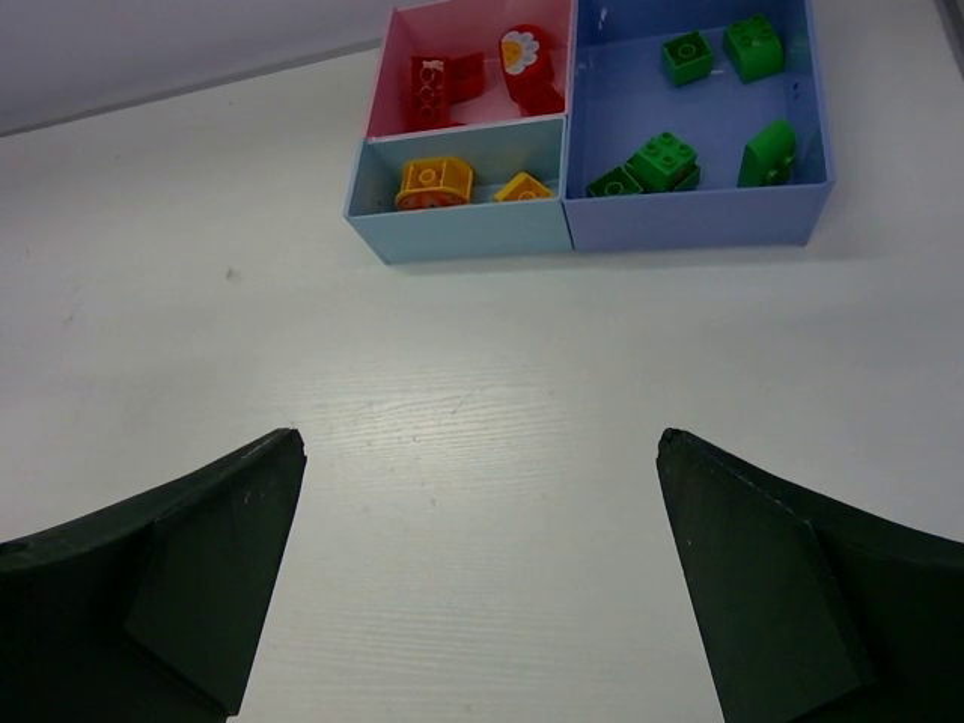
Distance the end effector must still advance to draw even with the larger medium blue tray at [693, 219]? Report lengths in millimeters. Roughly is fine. 255mm
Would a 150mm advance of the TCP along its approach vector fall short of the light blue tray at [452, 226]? Yes
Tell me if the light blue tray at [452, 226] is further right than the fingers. No
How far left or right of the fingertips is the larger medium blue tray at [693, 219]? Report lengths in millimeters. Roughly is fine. Right 146mm
